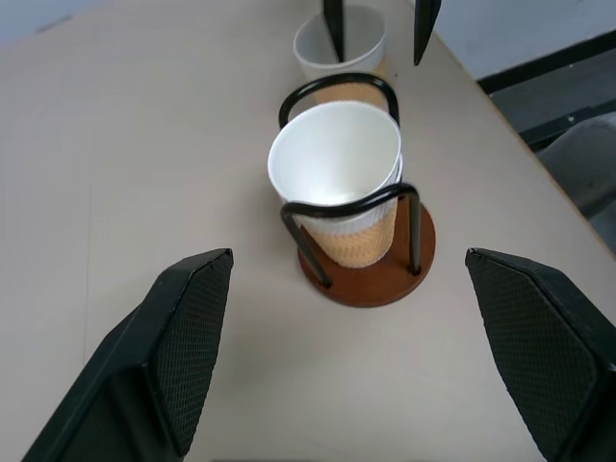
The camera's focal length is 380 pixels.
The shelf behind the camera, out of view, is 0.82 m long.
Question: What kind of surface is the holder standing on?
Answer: A plain, light-coloured tabletop

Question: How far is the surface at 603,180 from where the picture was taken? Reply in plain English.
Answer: Relative to the camera, the surface at 603,180 sits at a depth of 0.383 m.

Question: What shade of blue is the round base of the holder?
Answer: The round base is brown, not blue.

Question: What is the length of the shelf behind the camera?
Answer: 0.82 m

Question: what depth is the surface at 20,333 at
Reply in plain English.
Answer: The depth of the surface at 20,333 is 0.333 m.

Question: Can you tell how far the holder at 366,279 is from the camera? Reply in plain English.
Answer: From the viewpoint of this photo, the holder at 366,279 is 0.267 m away.

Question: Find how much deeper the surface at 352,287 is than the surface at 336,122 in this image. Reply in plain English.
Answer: The extra depth of the surface at 352,287 over the surface at 336,122 is 0.044 m.

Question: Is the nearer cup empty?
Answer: Yes, nothing can be seen inside the nearer cup.

